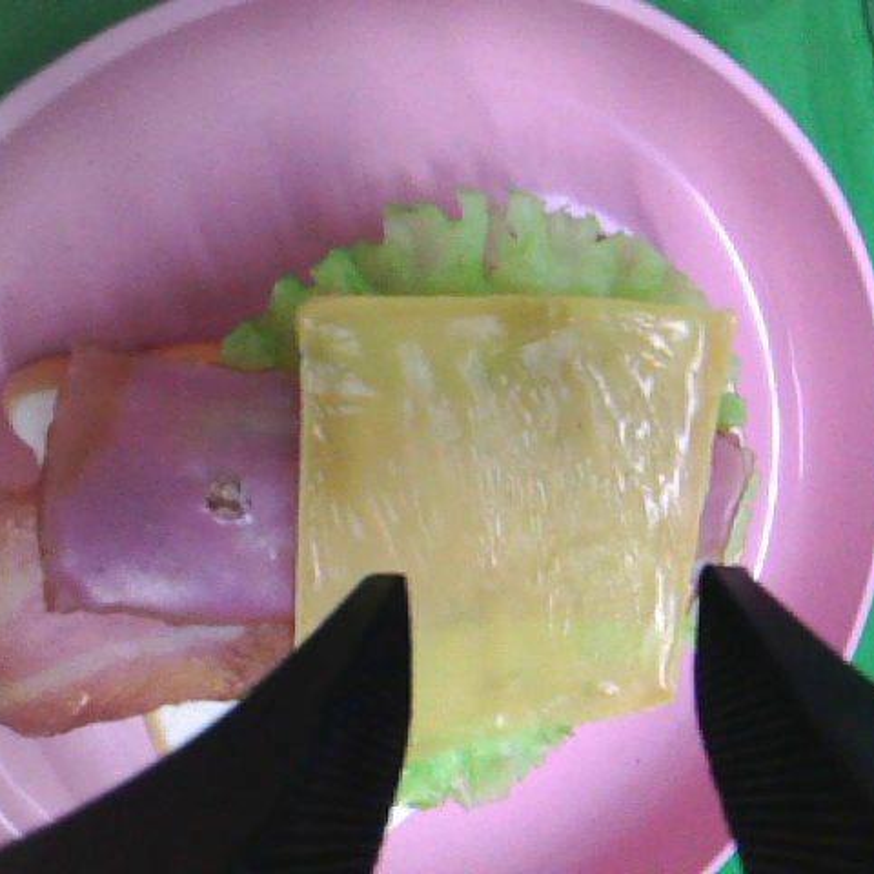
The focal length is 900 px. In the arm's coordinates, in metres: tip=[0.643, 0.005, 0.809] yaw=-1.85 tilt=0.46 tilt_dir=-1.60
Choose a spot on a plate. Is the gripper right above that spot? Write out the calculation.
Plate: pixel (184, 162)
Where the gripper would land: (437, 519)
Error right in the image ~ -0.035 m
Error up in the image ~ 0.059 m
Image right, in the arm's axes = (cos(yaw), sin(yaw)) = (cos(-1.85), sin(-1.85)) = (-0.276, -0.961)
Image up, in the arm's axes = (-sin(yaw), cos(yaw)) = (0.961, -0.276)
Move = error right * image right + error up * image up = -0.035 * (-0.276, -0.961) + 0.059 * (0.961, -0.276) = (0.066, 0.017) m
Goal = tip + move = (0.643, 0.005) + (0.066, 0.017) = (0.709, 0.022) m
Distance to move = sqrt(0.066**2 + 0.017**2) = 0.068 m
Lined up (within 0.02 m)? 0.068 >= 0.02, so no
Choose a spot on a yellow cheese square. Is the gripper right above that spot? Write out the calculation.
Yellow cheese square: pixel (505, 450)
Where the gripper would land: (437, 519)
Error right in the image ~ 0.013 m
Error up in the image ~ 0.011 m
Image right, in the arm's axes = (cos(yaw), sin(yaw)) = (cos(-1.85), sin(-1.85)) = (-0.276, -0.961)
Image up, in the arm's axes = (-sin(yaw), cos(yaw)) = (0.961, -0.276)
Move = error right * image right + error up * image up = 0.013 * (-0.276, -0.961) + 0.011 * (0.961, -0.276) = (0.007, -0.016) m
Goal = tip + move = (0.643, 0.005) + (0.007, -0.016) = (0.650, -0.011) m
Distance to move = sqrt(0.007**2 + (-0.016)**2) = 0.017 m
Lined up (within 0.02 m)? 0.017 < 0.02, so yes
